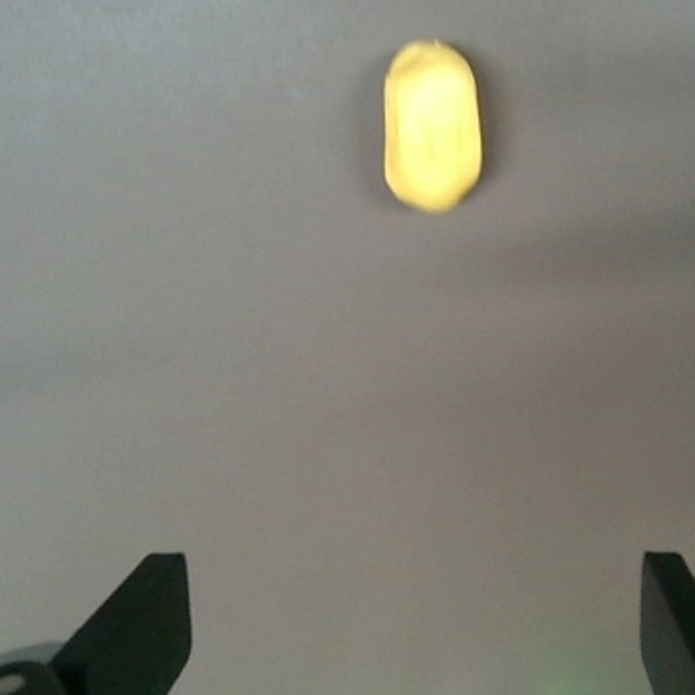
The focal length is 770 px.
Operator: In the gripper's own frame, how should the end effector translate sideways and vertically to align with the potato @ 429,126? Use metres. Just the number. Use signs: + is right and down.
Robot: -0.008, -0.138
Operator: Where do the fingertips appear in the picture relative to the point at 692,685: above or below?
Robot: above
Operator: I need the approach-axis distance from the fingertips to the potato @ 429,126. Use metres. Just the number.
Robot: 0.252
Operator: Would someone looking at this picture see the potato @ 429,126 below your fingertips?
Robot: no
